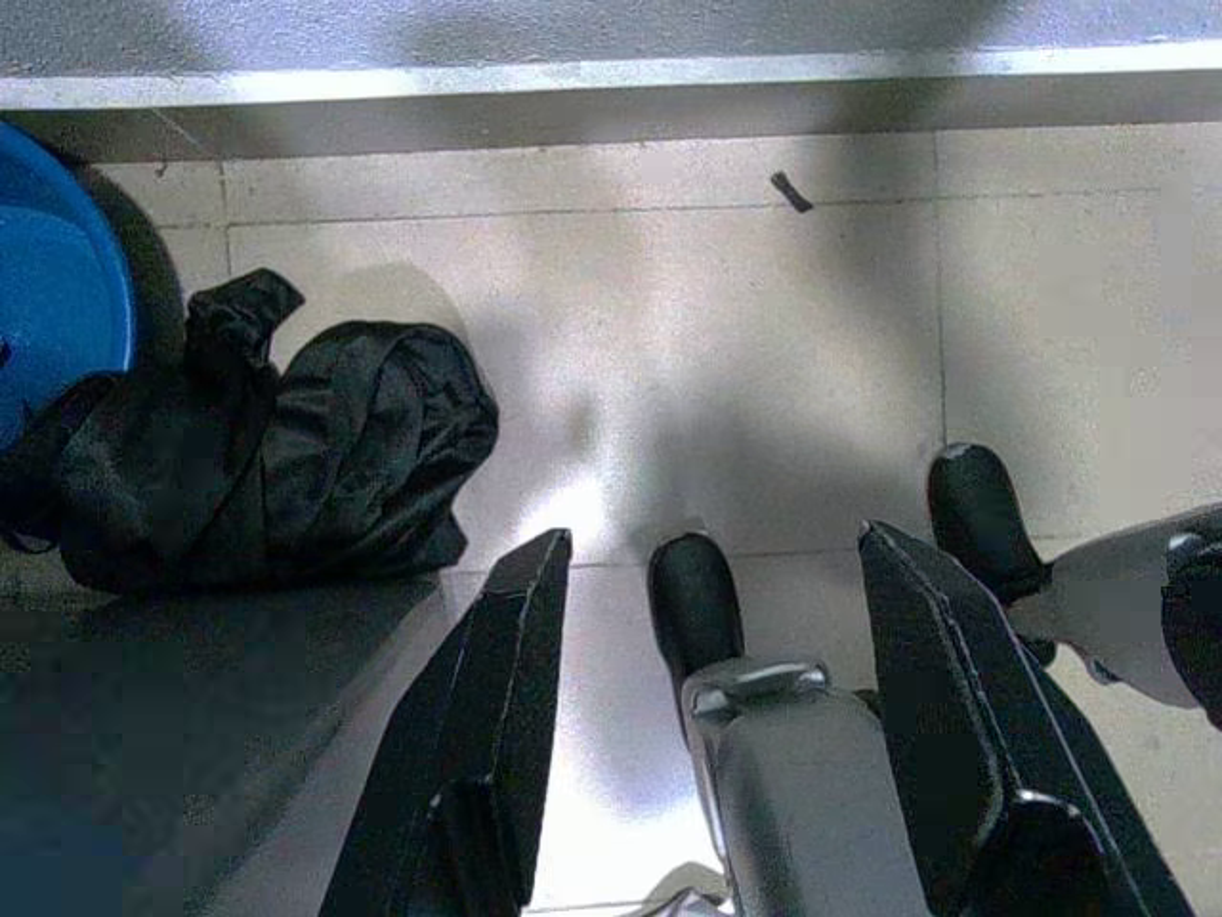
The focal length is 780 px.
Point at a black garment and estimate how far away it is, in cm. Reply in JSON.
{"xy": [210, 472], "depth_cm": 50.3}
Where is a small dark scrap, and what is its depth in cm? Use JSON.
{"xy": [783, 182], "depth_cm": 64.3}
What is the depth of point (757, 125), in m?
0.613
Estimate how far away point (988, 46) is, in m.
0.532
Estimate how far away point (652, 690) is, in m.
0.647
